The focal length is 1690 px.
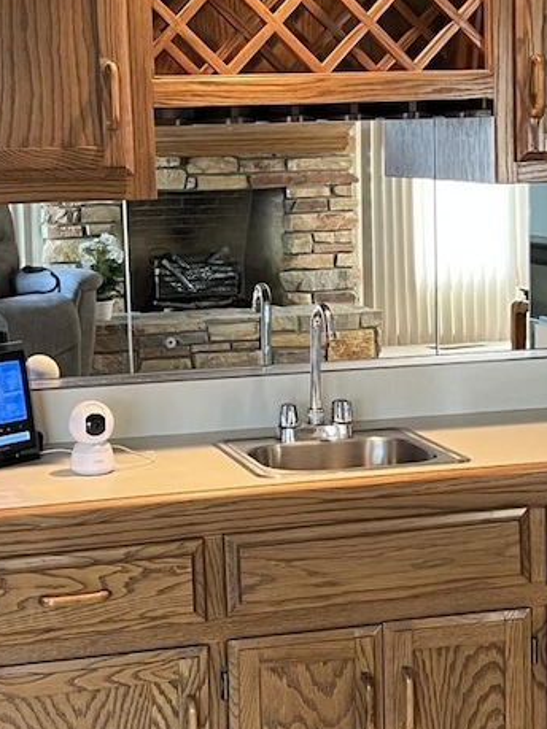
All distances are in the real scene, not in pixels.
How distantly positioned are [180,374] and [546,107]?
0.90 metres

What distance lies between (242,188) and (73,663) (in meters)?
1.03

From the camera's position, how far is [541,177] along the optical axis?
3261 millimetres

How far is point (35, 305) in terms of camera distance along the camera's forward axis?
3341mm

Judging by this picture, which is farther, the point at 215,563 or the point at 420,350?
the point at 420,350

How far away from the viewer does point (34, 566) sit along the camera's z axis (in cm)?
283

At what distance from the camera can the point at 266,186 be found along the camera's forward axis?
3402 millimetres

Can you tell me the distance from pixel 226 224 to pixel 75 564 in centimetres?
85

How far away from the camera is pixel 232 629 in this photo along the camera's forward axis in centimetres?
293

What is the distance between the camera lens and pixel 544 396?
144 inches

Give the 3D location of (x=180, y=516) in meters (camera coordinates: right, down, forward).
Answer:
(-0.16, 0.26, 2.88)

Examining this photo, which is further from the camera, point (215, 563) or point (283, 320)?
point (283, 320)

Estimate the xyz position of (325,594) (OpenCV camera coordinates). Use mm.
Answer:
(91, 403, 2960)

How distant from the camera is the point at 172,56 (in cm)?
312

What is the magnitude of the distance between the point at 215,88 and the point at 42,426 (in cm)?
77

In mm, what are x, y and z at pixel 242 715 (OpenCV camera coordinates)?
(-54, 612, 2952)

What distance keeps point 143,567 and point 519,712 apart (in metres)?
0.76

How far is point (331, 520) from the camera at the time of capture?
9.67 ft

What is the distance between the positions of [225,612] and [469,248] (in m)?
1.04

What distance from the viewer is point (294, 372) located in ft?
11.4
